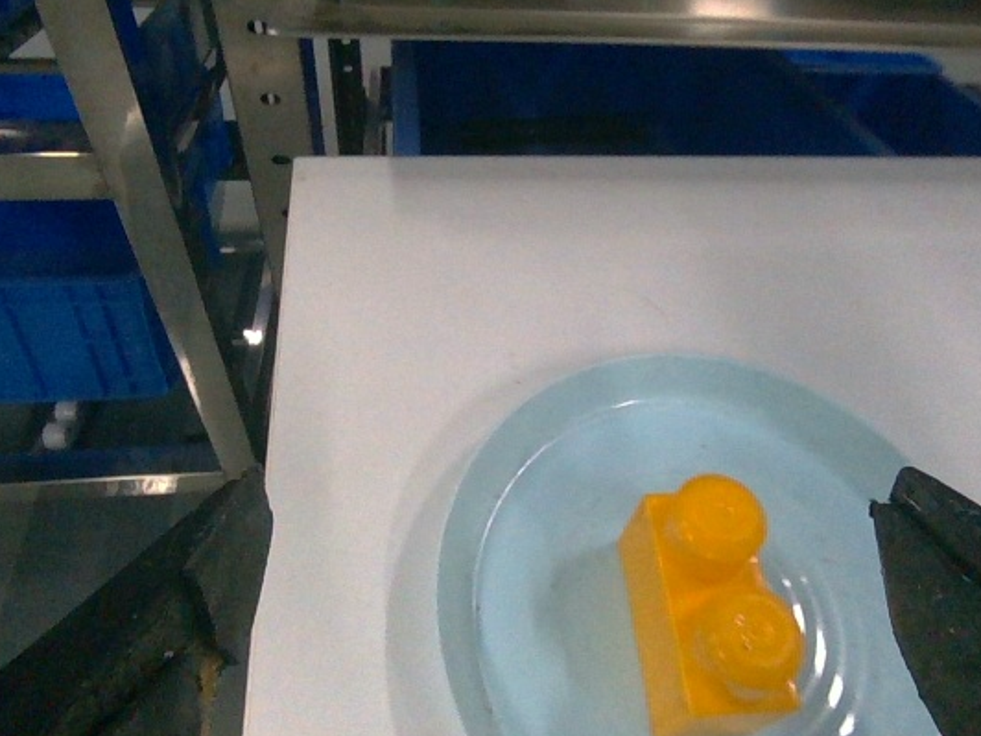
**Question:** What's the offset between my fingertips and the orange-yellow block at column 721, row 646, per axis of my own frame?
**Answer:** 4.7 cm right / 9.2 cm down / 4.6 cm forward.

